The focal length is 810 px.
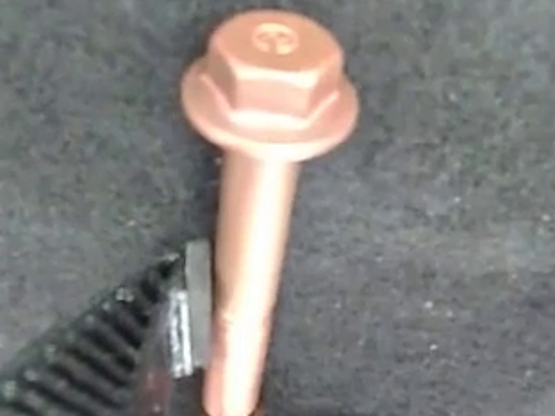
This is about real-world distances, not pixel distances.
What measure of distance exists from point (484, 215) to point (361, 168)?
0.063 feet

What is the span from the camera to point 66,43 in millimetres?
104

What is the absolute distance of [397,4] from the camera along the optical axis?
0.098 meters

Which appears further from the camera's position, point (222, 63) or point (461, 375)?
point (461, 375)

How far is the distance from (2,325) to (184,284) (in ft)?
0.129

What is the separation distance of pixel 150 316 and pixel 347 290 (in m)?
0.034

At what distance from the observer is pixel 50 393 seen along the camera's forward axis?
94 mm

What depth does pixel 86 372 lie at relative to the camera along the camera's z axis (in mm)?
98

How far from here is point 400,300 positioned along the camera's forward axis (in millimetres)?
127

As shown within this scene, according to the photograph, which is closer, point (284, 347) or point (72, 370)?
point (72, 370)

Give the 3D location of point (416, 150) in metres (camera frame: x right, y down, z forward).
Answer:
(0.019, -0.008, 0.111)

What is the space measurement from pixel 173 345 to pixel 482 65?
57 mm

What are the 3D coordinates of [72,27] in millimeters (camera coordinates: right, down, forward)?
(-26, -23, 103)

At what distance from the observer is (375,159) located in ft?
0.368

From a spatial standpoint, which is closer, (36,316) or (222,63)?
(222,63)

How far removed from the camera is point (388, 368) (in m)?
0.136

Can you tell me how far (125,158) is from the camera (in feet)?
0.376

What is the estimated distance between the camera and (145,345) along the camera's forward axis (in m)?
0.104

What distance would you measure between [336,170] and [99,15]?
3.8 cm

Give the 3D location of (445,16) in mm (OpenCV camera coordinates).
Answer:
(21, -24, 99)
